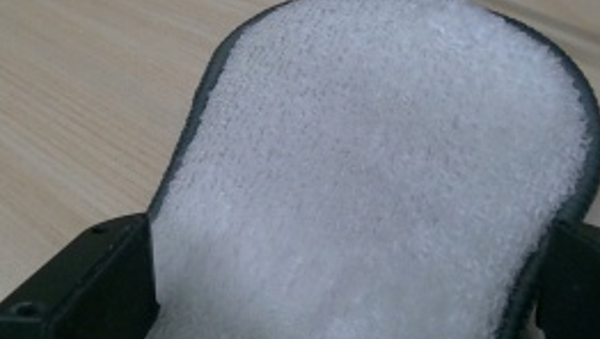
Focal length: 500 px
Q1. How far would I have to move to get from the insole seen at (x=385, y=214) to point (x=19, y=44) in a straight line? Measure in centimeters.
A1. around 13.4cm

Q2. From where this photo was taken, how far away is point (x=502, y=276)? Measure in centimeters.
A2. around 9.1cm

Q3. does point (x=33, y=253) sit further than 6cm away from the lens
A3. yes

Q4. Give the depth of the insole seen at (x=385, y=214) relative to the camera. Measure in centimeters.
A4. around 9.9cm

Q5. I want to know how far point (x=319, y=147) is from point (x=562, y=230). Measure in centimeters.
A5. around 5.0cm

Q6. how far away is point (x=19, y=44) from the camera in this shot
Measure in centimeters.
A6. around 16.2cm

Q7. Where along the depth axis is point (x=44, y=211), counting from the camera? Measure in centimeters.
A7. around 13.3cm

